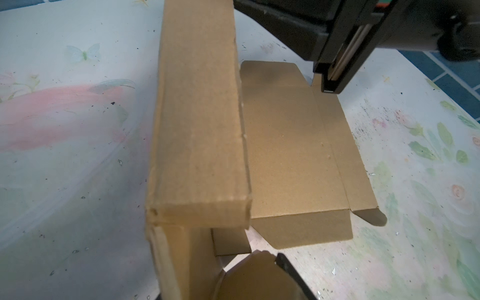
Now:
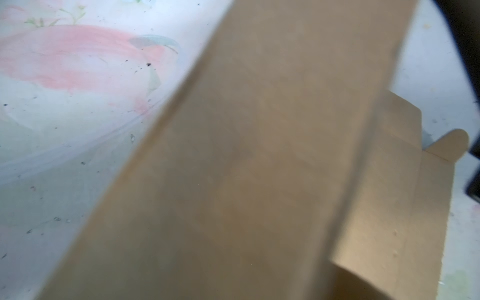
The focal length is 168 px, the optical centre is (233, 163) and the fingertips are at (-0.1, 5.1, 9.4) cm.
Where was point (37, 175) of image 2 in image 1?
[42, 223]
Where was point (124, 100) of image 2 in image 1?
[102, 136]
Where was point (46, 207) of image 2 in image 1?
[61, 246]
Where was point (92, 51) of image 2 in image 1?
[58, 107]
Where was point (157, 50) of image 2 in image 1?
[116, 90]
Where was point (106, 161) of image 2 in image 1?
[104, 188]
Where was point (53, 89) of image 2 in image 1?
[31, 149]
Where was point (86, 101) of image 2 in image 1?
[67, 148]
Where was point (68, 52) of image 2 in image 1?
[35, 115]
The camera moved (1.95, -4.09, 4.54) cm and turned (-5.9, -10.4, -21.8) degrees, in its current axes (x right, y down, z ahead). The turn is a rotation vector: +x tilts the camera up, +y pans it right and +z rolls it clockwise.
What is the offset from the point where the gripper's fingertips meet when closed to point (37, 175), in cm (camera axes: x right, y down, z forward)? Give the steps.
Same point in image 1: (42, 223)
Lens distortion: small
Corrected for the turn = (42, 223) rotated by (5.9, 10.4, 21.8) degrees = (98, 140)
Parallax in x = 98 - 37 = 61 px
Pixels from centre = 98 - 233 = -135 px
Depth = (focal length × move right - pixels from centre × move ahead) / parallax = (168 × 1.95 - (-135) × 4.54) / 61 = (327.6 - (-612.9)) / 61 = 940.5 / 61 = 15.4 cm
Right of the camera ≈ -17.9 cm
Down from the camera ≈ 0.9 cm
From the fingertips = (right, down, depth) - fingertips = (-17.9, 0.9, 15.4) - (-0.1, 5.1, 9.4) = (-17.8, -4.2, 6.0) cm
Between the fingers? no
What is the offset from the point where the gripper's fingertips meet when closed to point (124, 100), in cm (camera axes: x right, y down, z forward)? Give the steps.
Same point in image 1: (102, 136)
Lens distortion: small
Corrected for the turn = (102, 136) rotated by (5.9, 10.4, 21.8) degrees = (162, 84)
Parallax in x = 162 - 124 = 38 px
Pixels from centre = 162 - 233 = -71 px
Depth = (focal length × move right - pixels from centre × move ahead) / parallax = (168 × 1.95 - (-71) × 4.54) / 38 = (327.6 - (-322.34)) / 38 = 649.94 / 38 = 17.1 cm
Right of the camera ≈ -11.0 cm
Down from the camera ≈ -6.0 cm
From the fingertips = (right, down, depth) - fingertips = (-11.0, -6.0, 17.1) - (-0.1, 5.1, 9.4) = (-10.9, -11.1, 7.7) cm
Between the fingers? no
